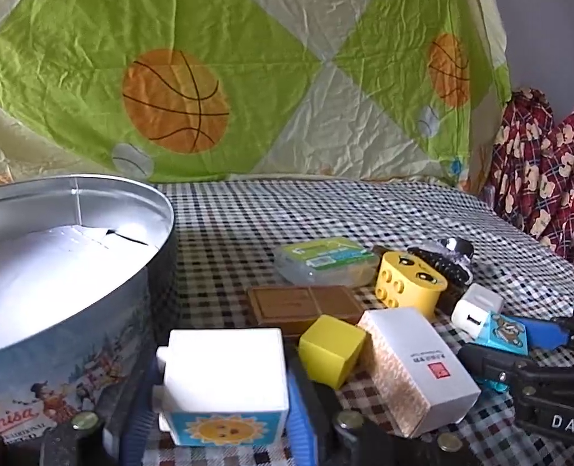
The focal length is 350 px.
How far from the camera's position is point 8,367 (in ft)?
0.253

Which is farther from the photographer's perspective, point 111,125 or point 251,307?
point 111,125

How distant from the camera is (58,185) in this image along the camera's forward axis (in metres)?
0.271

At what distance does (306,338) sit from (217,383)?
0.086m

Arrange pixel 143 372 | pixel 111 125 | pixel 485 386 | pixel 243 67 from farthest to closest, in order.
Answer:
pixel 243 67
pixel 111 125
pixel 485 386
pixel 143 372

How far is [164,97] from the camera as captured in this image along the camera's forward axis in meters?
0.434

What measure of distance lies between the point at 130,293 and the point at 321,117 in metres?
0.491

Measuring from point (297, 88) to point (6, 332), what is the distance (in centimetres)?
49.9

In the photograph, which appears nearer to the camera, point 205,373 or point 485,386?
point 205,373

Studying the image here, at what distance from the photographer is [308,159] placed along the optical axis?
576mm

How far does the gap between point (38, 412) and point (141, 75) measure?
1.452 feet

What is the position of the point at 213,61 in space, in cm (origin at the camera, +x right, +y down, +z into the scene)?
(-9.3, -25.0, 44.1)

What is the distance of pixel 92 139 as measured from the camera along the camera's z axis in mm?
424

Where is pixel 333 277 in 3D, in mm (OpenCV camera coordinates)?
(35, 33, 252)

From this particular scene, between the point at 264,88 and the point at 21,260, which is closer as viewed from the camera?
the point at 21,260

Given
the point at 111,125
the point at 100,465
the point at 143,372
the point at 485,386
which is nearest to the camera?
the point at 100,465

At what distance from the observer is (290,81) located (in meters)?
0.501

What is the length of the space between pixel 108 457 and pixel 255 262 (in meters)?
0.243

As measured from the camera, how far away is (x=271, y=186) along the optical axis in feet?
1.781

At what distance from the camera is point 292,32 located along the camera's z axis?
0.470m

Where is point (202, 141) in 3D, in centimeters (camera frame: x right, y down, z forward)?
(-12.1, -13.8, 48.8)

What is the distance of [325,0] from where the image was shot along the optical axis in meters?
0.469

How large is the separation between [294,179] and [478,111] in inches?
20.69
